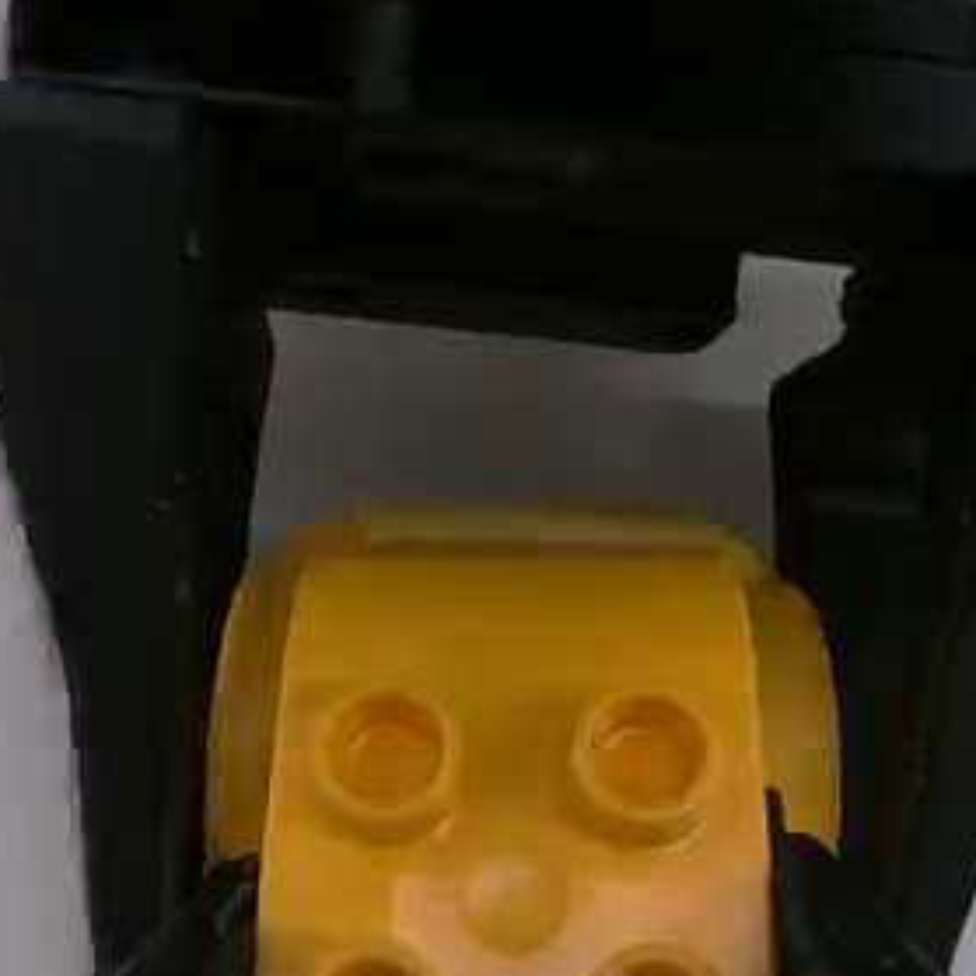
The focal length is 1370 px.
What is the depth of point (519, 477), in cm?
16.7
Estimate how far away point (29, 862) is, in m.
0.139
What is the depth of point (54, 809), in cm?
14.2
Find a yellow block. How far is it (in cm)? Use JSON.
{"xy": [501, 729], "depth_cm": 8.8}
